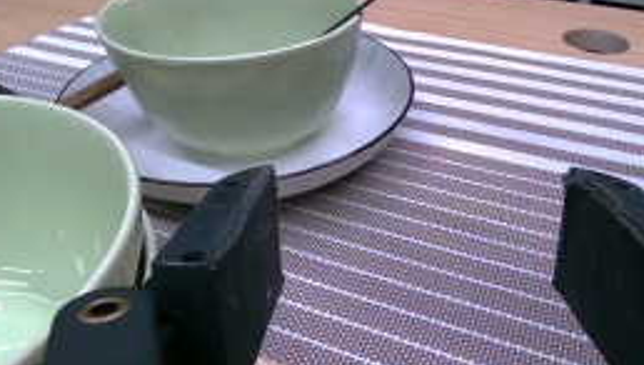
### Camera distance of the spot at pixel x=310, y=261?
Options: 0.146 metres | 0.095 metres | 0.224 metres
0.224 metres

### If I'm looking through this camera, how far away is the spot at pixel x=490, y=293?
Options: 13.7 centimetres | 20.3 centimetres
20.3 centimetres

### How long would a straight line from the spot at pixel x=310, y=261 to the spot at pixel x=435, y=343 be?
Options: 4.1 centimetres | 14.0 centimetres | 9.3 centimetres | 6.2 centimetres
6.2 centimetres

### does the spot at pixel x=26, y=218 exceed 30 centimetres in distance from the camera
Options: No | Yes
No

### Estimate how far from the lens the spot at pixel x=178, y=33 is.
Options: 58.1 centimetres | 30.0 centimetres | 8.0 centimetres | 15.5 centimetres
30.0 centimetres

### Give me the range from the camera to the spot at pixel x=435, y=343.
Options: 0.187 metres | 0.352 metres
0.187 metres

